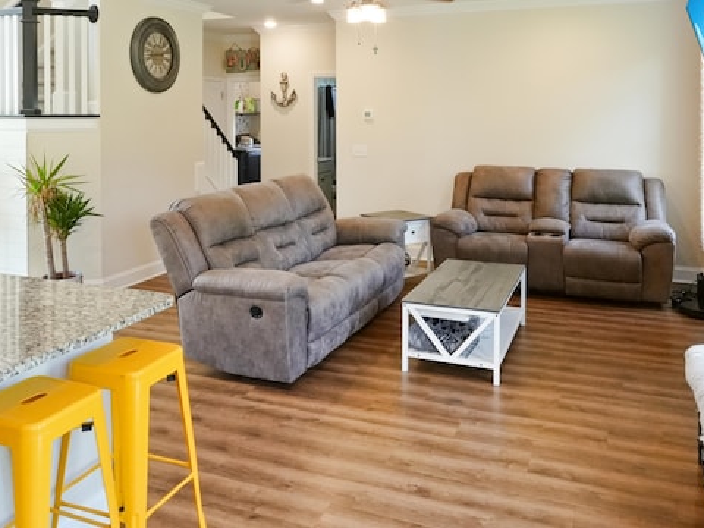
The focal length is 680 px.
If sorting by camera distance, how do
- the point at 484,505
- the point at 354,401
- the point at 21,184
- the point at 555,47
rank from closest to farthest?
the point at 484,505, the point at 354,401, the point at 21,184, the point at 555,47

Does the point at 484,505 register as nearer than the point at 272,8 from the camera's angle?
Yes

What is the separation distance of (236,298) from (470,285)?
1.48 meters

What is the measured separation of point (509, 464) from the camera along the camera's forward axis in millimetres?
2888

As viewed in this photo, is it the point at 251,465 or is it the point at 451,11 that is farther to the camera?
the point at 451,11

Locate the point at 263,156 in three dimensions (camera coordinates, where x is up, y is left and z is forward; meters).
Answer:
(1.40, 1.16, 8.77)

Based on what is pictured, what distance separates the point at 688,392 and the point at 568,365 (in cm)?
68

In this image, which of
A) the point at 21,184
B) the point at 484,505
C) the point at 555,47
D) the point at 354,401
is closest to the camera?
the point at 484,505

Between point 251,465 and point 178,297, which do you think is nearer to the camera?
point 251,465

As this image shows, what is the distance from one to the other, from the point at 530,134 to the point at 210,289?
416 cm

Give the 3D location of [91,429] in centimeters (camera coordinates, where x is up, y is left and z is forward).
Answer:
(-51, 81, 208)

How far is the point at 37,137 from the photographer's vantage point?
5373 mm

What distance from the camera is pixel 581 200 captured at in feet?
20.1

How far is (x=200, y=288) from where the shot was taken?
12.2 feet

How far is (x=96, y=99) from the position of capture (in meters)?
5.71

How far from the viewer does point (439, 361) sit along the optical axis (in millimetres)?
4015

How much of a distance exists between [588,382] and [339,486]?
1825mm

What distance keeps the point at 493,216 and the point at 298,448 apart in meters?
3.92

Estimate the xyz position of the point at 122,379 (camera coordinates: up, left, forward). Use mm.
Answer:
(-321, 641, 1878)

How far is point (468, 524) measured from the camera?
242 cm

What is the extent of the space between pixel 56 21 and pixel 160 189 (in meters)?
1.72

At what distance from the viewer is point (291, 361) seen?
11.9ft

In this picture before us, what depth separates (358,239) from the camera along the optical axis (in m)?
5.55
